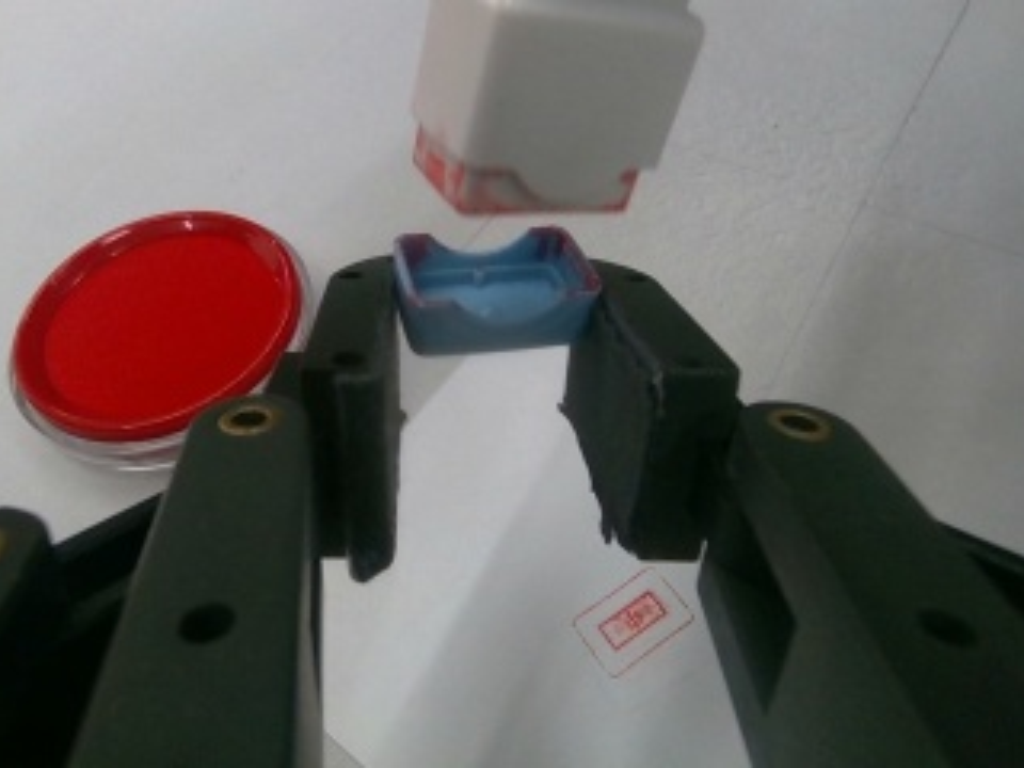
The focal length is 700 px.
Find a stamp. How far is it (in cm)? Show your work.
Pixel: (638, 616)
Opposite edges: (590, 651), (674, 592)
Span in pixels = sqrt((674 - 590)^2 + (651 - 592)^2) = 103 px
True span ≈ 2.2 cm
Depth = focal length * true span / span in pixels = 700 * 2.2 / 103 = 15.0 cm
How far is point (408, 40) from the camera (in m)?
0.28
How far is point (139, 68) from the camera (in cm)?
27.9
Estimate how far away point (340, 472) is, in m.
0.08
